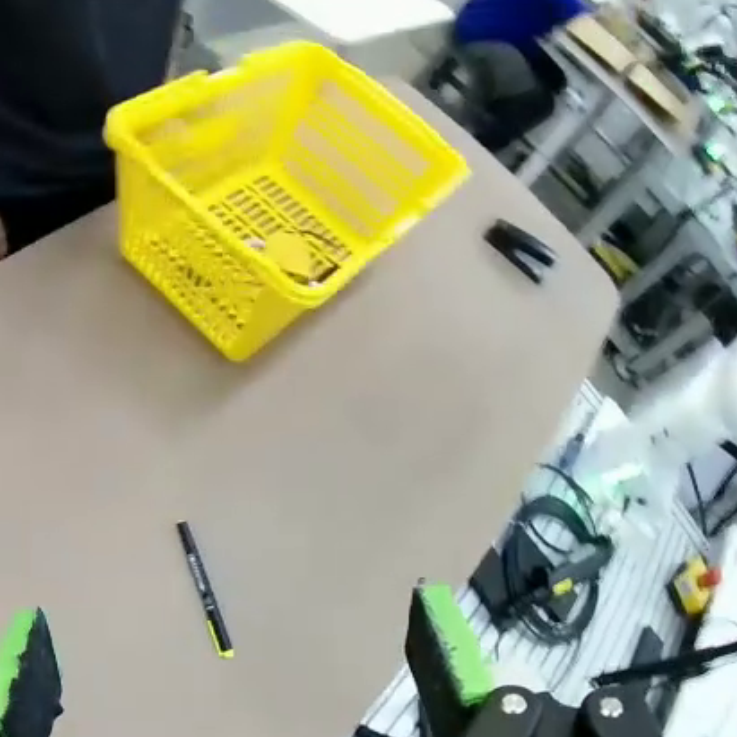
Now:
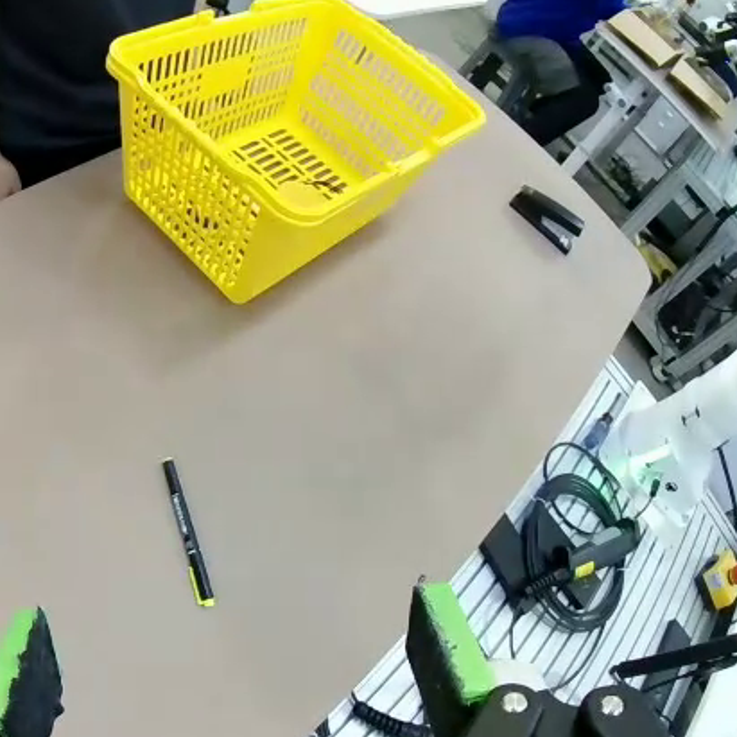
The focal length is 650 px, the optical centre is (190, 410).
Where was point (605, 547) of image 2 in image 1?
[581, 564]
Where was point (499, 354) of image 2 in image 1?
[479, 392]
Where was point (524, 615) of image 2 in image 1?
[508, 633]
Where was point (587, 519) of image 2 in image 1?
[563, 537]
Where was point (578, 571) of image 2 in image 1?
[556, 588]
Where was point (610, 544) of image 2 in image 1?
[586, 561]
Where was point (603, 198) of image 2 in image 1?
[562, 200]
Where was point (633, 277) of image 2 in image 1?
[604, 303]
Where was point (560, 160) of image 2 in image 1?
[519, 164]
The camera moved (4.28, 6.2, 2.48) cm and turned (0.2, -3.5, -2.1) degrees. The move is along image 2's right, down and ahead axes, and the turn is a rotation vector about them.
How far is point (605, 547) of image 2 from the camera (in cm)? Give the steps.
Same point in image 1: (581, 564)
Lens distortion: too large to triangulate
Depth by eye ≈ 76.4 cm
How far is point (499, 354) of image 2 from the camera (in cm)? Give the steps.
Same point in image 1: (479, 392)
Lens distortion: too large to triangulate
Depth by eye ≈ 72.9 cm
